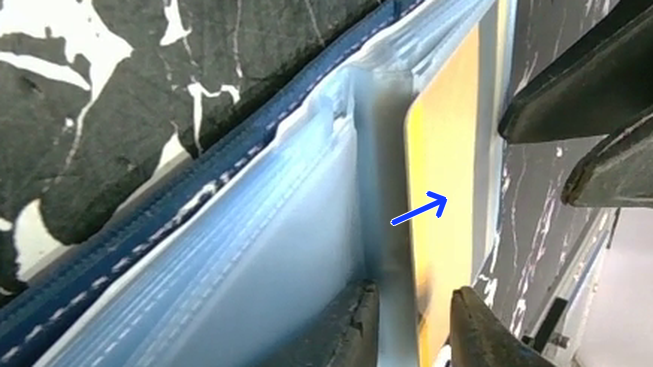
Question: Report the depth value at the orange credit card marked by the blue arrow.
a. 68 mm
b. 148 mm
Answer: b. 148 mm

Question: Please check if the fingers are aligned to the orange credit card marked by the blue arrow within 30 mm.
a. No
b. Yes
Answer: b. Yes

